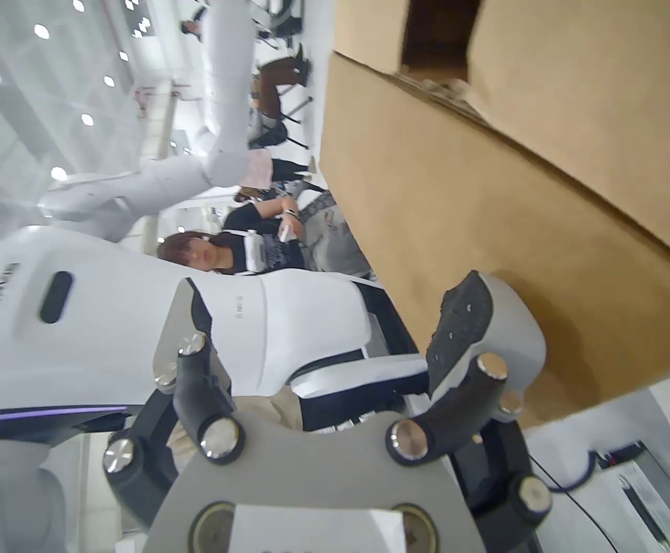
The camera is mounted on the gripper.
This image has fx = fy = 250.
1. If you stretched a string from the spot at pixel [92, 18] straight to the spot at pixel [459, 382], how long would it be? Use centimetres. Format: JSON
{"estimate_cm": 725}
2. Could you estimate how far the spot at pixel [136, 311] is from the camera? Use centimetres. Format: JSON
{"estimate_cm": 32}
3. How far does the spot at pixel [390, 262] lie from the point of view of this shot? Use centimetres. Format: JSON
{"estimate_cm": 18}
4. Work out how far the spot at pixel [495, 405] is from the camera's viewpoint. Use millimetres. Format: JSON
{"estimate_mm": 64}
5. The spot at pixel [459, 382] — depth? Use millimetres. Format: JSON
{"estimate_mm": 70}
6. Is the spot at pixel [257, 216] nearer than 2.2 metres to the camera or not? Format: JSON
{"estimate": true}
